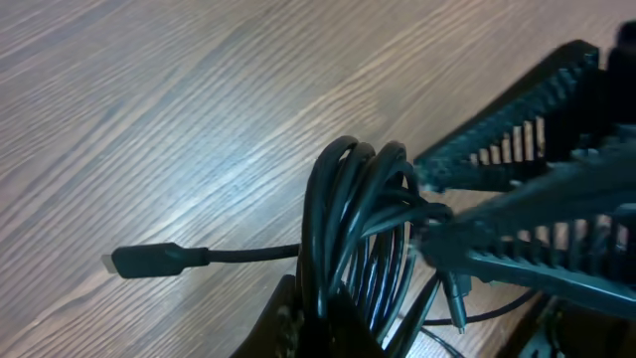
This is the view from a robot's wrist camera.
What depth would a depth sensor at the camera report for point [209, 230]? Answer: 32.6 cm, roughly.
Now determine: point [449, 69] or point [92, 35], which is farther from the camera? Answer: Farther: point [449, 69]
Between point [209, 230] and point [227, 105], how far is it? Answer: Somewhere around 13.4 cm.
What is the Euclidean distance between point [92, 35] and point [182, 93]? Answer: Close to 10.6 cm.
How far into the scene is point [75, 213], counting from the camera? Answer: Looks like 30.0 cm.
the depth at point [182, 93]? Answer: The depth is 34.1 cm.
